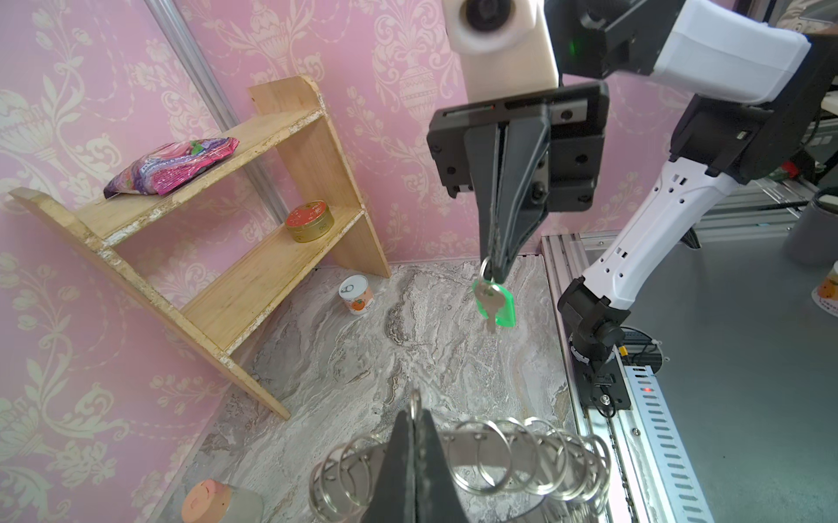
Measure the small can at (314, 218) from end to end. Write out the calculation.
Physical span ≈ 9.2 cm
Opposite edges: (290, 231), (330, 211)
Apparent span = √((330 − 290)² + (231 − 211)²) = 45 px
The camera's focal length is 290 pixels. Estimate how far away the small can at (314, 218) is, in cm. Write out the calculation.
Distance from the camera = focal length × physical span / apparent span = 290 × 9.2 / 45 = 59.3 cm
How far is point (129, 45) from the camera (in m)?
0.545
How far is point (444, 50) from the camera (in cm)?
56.3
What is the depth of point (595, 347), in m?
0.478
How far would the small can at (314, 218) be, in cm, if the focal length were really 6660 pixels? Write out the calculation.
Distance from the camera = focal length × physical span / apparent span = 6660 × 9.2 / 45 = 1361.6 cm
